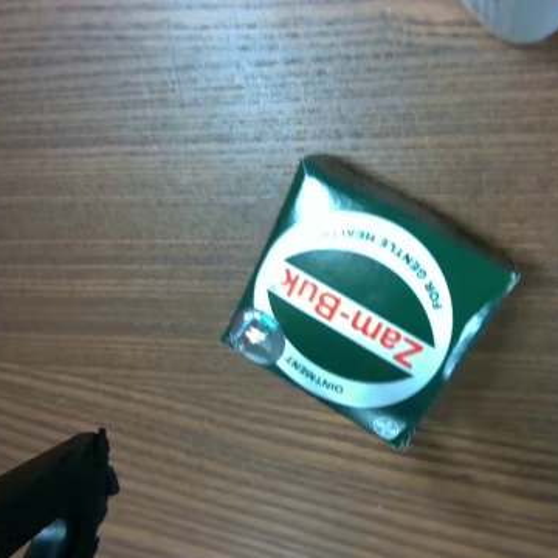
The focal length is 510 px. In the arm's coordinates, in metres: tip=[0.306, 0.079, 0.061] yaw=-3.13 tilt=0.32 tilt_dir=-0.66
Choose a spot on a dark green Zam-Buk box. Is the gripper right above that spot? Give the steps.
Dark green Zam-Buk box: at (375, 293)
Where the gripper would land: (392, 365)
Offset right in the image: about -0.005 m
Offset up in the image: about 0.019 m
Image right, in the arm's axes = (cos(yaw), sin(yaw)) = (cos(-3.13), sin(-3.13)) = (-1.000, -0.012)
Image up, in the arm's axes = (-sin(yaw), cos(yaw)) = (0.012, -1.000)
Move = offset right * image right + offset up * image up = -0.005 * (-1.000, -0.012) + 0.019 * (0.012, -1.000) = (0.005, -0.019) m
Target = tip + move = (0.306, 0.079) + (0.005, -0.019) = (0.311, 0.060) m
Length of the move = sqrt(0.005^2 + (-0.019)^2) = 0.01965 m
Lined up (within 0.02 m)? 0.01965 < 0.02, so yes
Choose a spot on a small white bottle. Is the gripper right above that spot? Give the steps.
Small white bottle: at (524, 22)
Where the gripper would land: (392, 365)
Offset right in the image: about 0.028 m
Offset up in the image: about 0.090 m
Image right, in the arm's axes = (cos(yaw), sin(yaw)) = (cos(-3.13), sin(-3.13)) = (-1.000, -0.012)
Image up, in the arm's axes = (-sin(yaw), cos(yaw)) = (0.012, -1.000)
Move = offset right * image right + offset up * image up = 0.028 * (-1.000, -0.012) + 0.090 * (0.012, -1.000) = (-0.027, -0.090) m
Target = tip + move = (0.306, 0.079) + (-0.027, -0.090) = (0.279, -0.011) m
Length of the move = sqrt((-0.027)^2 + (-0.090)^2) = 0.094 m
Lined up (within 0.02 m)? 0.094 >= 0.02, so no
